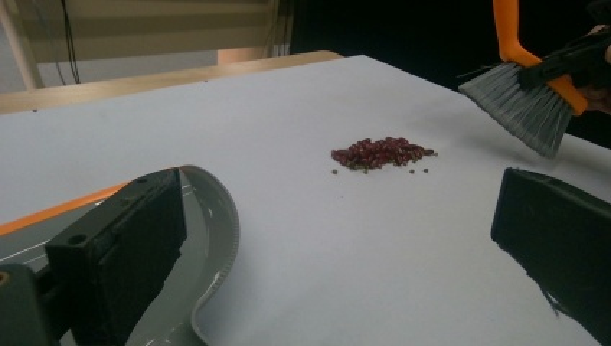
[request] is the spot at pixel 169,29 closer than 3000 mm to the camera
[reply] Yes.
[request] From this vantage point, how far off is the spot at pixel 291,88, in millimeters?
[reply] Approximately 478 mm.
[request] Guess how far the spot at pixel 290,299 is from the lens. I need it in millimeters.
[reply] It's 197 mm away.
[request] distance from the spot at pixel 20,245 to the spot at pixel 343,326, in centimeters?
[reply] 20 cm or so.
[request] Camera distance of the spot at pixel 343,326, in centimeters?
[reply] About 19 cm.
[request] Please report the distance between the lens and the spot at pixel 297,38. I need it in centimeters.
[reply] It's roughly 154 cm from the lens.
